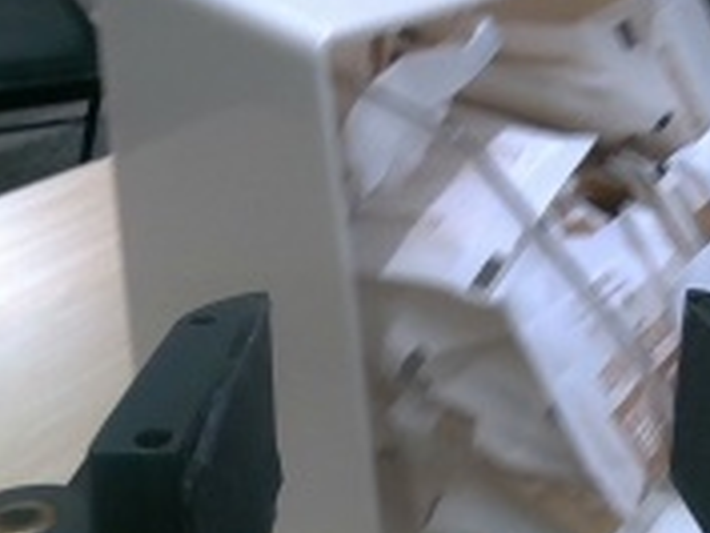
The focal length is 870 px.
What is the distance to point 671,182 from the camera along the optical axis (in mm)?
199

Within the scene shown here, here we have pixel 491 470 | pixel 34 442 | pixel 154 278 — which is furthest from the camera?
pixel 34 442

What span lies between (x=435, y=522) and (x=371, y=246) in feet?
0.222

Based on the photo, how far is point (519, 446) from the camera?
0.172 metres

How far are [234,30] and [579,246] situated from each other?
80 millimetres

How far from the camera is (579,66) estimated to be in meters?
0.215

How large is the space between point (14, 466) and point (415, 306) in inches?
10.57

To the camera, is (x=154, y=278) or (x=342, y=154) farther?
(x=154, y=278)

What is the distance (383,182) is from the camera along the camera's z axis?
0.583ft

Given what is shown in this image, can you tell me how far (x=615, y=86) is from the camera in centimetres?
21.8

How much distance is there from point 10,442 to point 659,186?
1.002 feet

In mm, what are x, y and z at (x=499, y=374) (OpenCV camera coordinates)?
(29, 22, 171)

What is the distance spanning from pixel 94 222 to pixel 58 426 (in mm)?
162

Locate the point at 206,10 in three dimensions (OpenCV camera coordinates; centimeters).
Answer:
(-2.7, -4.6, 16.0)

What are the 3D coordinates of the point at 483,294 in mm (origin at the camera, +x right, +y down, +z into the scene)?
(24, 5, 159)

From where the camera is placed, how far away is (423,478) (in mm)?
201

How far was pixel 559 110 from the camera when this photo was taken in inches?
8.44

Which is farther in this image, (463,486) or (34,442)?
(34,442)

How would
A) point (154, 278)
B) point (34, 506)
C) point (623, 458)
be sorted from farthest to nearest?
point (154, 278), point (623, 458), point (34, 506)

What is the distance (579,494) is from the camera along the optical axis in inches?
6.62

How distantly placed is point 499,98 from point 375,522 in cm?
10.6

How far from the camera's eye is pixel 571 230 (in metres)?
0.178
